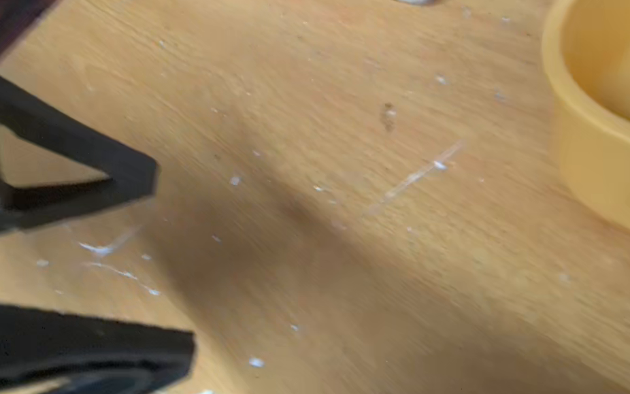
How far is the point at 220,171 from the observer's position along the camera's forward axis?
284 mm

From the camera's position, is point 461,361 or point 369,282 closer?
point 461,361

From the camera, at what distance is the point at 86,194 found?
16.9 centimetres

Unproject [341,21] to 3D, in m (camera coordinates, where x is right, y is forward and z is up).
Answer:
(0.013, 0.327, 0.108)

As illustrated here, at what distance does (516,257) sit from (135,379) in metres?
0.168

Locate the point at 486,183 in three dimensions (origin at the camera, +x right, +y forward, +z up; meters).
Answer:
(0.077, 0.238, 0.004)

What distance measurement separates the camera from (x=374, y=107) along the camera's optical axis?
0.280 metres

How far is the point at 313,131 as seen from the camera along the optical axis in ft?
0.926

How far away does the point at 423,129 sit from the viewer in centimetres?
26.3

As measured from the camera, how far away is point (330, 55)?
1.021 feet

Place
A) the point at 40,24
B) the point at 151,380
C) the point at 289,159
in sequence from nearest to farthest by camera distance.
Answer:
1. the point at 151,380
2. the point at 289,159
3. the point at 40,24

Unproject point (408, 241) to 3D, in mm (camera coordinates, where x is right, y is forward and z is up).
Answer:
(42, 231, -21)

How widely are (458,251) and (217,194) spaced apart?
0.136 metres

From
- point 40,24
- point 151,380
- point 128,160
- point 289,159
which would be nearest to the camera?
point 151,380

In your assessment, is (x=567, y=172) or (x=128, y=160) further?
(x=567, y=172)

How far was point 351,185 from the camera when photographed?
0.838 feet

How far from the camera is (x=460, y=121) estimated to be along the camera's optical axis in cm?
26.0

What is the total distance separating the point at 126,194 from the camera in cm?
17.4

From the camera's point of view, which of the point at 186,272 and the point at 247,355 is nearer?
the point at 247,355

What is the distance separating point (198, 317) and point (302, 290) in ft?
0.191

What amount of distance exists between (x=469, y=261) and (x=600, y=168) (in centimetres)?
5.8

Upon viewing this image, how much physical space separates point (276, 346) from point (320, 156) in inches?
4.15

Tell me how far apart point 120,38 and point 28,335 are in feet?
1.217
